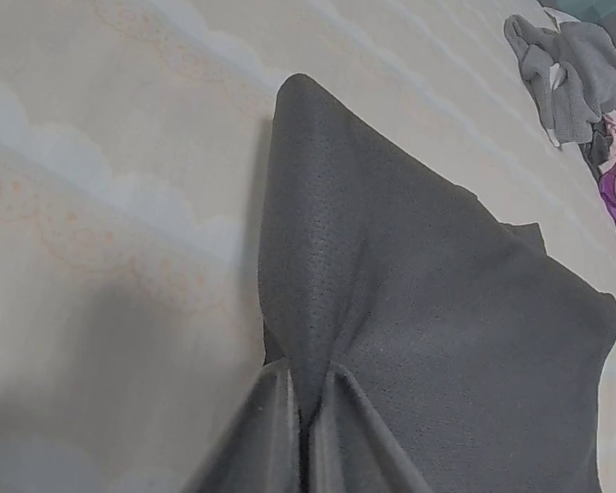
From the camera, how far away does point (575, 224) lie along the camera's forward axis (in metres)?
0.355

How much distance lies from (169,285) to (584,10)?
2017 millimetres

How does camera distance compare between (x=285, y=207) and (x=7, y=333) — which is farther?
(x=285, y=207)

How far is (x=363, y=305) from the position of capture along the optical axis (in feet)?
0.442

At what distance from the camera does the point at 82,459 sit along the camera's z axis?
79 millimetres

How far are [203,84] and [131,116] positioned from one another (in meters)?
0.032

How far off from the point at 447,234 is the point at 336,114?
3.19 inches

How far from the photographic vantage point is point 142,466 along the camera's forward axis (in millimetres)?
87

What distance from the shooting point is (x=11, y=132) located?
0.083 m

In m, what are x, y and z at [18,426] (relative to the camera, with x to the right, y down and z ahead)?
(-0.067, 0.046, 0.072)

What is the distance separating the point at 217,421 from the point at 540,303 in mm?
208

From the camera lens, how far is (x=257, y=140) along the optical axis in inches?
5.28

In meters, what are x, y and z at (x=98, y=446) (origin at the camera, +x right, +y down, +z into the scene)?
(-0.052, 0.052, 0.082)

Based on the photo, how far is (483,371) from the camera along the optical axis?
174 mm

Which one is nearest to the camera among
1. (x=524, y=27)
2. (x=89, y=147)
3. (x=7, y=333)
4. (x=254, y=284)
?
(x=7, y=333)

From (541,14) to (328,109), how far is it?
1.253 metres

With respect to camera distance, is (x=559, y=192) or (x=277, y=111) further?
(x=559, y=192)

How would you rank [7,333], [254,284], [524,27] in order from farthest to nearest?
[524,27] > [254,284] > [7,333]

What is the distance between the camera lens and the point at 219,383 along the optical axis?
105 mm

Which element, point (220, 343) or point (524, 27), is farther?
point (524, 27)

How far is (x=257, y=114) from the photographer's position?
13.7 cm

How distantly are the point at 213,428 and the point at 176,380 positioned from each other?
0.018 metres

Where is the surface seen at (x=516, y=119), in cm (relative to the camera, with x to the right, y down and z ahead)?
(20.8, -11.9, 32.5)
